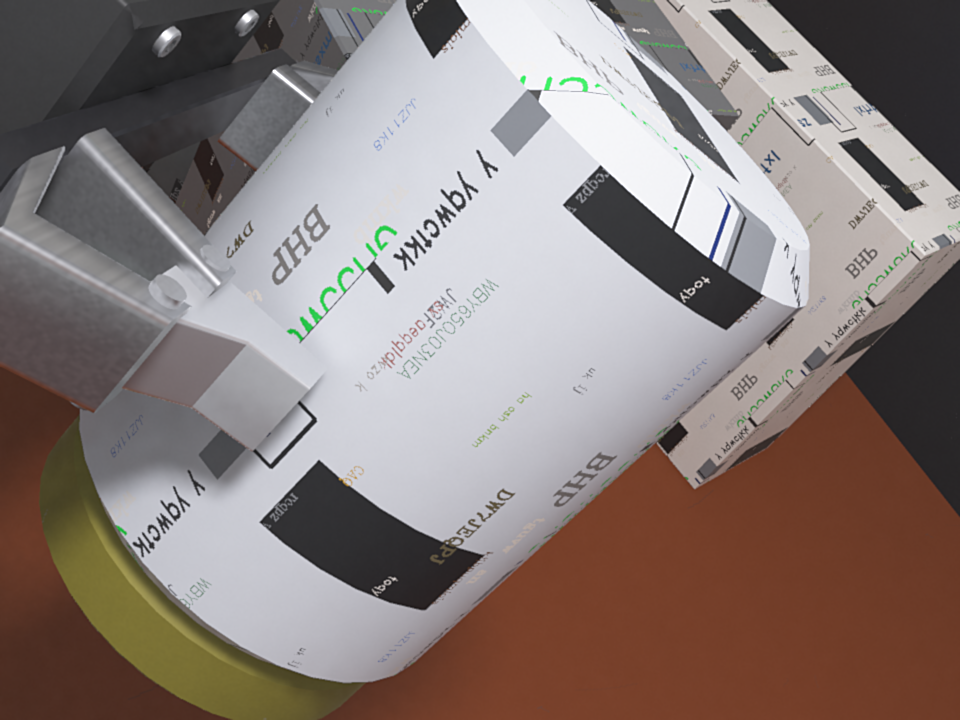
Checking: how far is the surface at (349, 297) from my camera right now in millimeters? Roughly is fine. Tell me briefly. It's 177 mm away.
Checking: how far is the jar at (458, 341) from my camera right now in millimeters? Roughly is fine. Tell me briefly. It's 173 mm away.
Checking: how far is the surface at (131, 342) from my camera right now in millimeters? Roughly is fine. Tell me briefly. It's 154 mm away.
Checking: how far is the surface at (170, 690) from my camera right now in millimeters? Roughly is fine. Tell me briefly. It's 207 mm away.
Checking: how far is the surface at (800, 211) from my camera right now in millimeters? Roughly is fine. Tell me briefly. It's 507 mm away.
